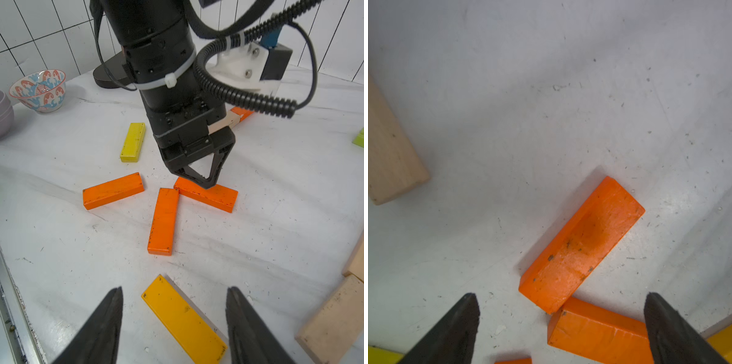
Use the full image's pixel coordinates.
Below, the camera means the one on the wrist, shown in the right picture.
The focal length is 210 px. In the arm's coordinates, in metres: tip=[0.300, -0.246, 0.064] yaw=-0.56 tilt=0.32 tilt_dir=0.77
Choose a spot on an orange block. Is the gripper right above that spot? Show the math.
Orange block: at (599, 339)
Where the gripper would land: (551, 263)
Offset right in the image ≈ 0.031 m
Offset up in the image ≈ -0.054 m
Image right, in the arm's axes = (cos(yaw), sin(yaw)) = (cos(-0.56), sin(-0.56)) = (0.847, -0.531)
Image up, in the arm's axes = (-sin(yaw), cos(yaw)) = (0.531, 0.847)
Move = offset right × image right + offset up × image up = 0.031 × (0.847, -0.531) + (-0.054) × (0.531, 0.847) = (-0.002, -0.062) m
New position = tip + move = (0.300, -0.246) + (-0.002, -0.062) = (0.298, -0.308) m
Distance to move = √((-0.002)² + (-0.062)²) = 0.062 m
Lined up (within 0.02 m)? 0.062 ≥ 0.02, so no
